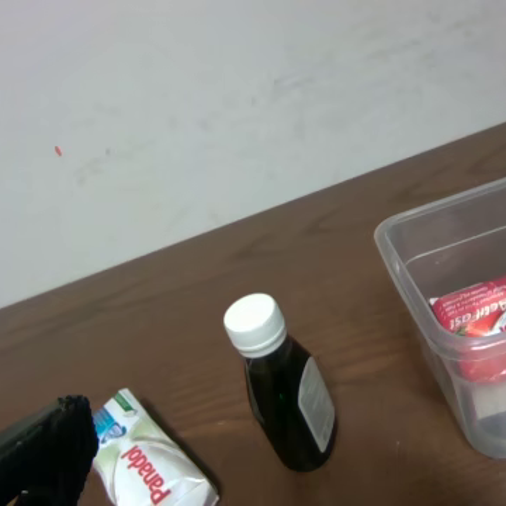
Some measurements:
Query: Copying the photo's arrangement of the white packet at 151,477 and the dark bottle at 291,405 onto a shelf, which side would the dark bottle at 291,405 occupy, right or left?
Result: Right
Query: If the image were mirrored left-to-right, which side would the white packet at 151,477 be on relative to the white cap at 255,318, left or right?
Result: Right
